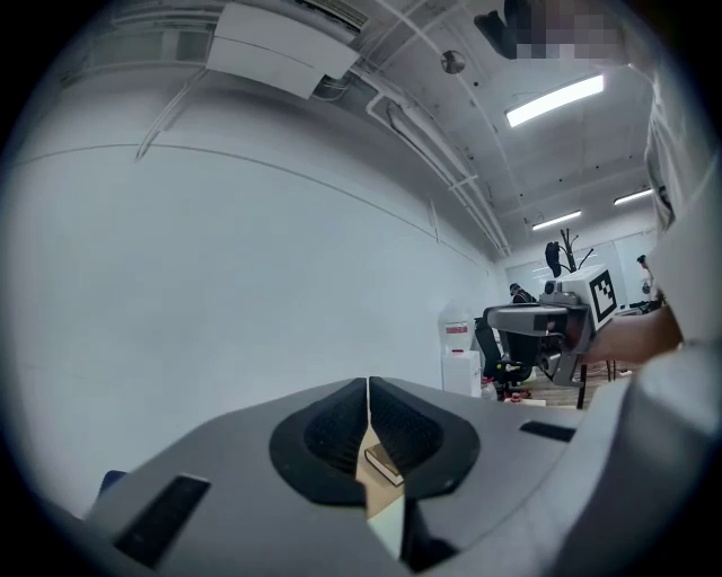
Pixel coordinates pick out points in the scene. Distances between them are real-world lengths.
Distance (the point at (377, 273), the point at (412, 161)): 205.3cm
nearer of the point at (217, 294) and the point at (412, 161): the point at (217, 294)
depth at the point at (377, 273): 116.2cm
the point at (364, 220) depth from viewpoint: 119.3cm
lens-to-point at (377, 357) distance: 101.8cm
